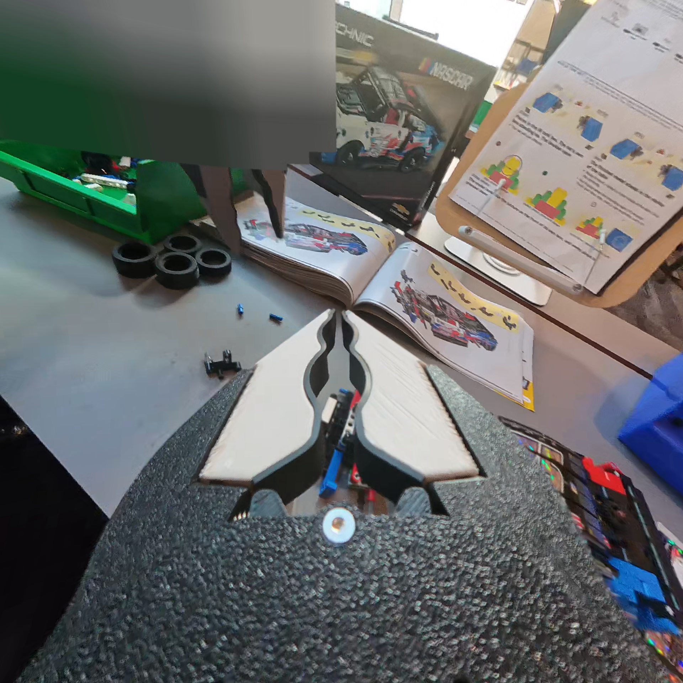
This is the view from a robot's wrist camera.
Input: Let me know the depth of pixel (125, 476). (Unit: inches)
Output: Approximately 8.1 in
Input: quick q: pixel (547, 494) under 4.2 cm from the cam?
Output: No
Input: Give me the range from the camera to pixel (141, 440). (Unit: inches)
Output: Approximately 8.8 in
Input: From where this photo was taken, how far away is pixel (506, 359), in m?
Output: Approximately 0.407 m
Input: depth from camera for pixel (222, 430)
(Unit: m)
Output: Approximately 0.074 m
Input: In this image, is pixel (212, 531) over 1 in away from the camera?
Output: Yes
